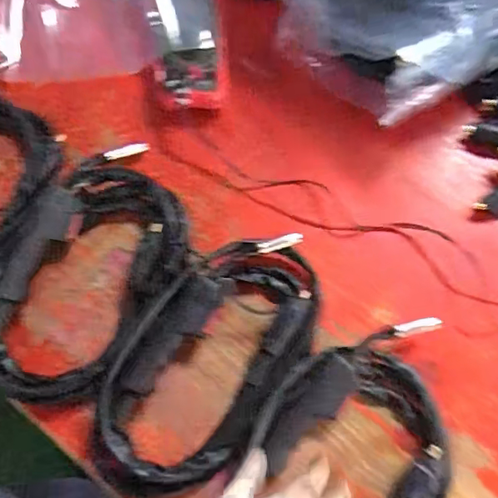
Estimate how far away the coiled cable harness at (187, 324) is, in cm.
62.9
